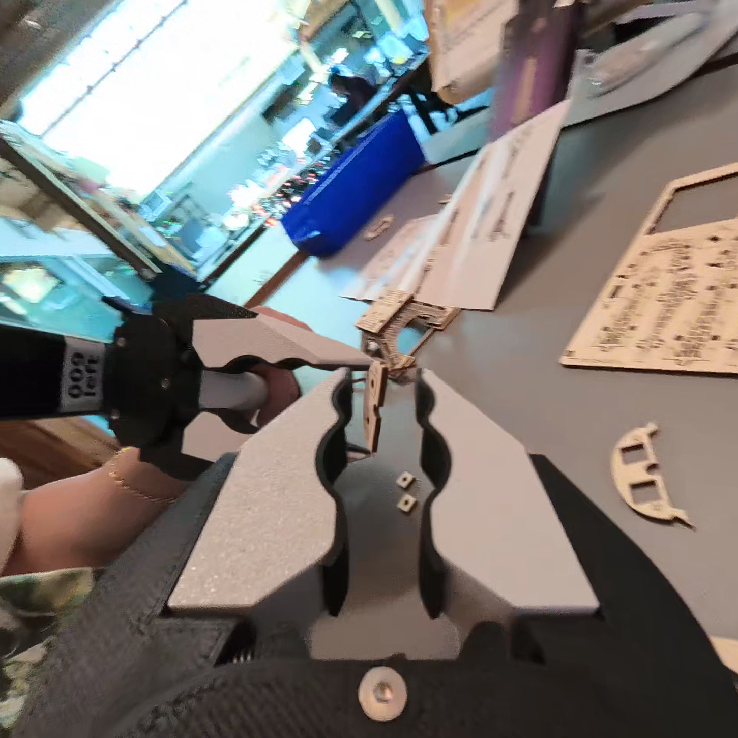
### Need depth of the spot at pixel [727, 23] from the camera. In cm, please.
About 39.3 cm

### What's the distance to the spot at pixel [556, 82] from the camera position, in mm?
About 339 mm

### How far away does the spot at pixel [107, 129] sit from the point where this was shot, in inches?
About 210.2 in

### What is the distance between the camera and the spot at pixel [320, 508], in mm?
About 77 mm

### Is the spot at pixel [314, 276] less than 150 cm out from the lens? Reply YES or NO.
YES

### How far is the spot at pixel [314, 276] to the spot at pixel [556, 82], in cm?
About 54.7 cm

